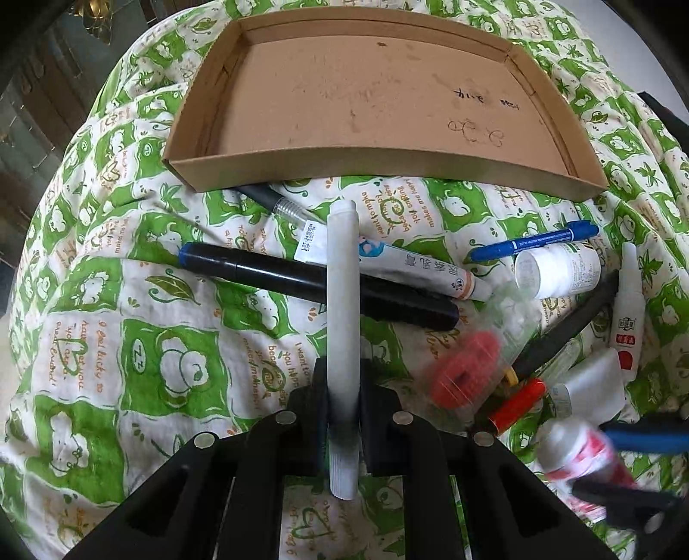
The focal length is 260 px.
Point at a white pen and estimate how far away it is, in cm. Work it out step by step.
Position in the image: (342, 302)
Endpoints: (326, 350), (360, 350)
Size in pixels = 360 − 326 = 34 px
Real size ≈ 1.2 cm
Depth = focal length × real size ÷ size in pixels = 260 × 1.2 ÷ 34 = 9.2 cm
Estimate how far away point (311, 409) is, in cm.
7.9
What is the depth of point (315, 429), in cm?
7.2
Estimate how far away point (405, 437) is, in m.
0.066
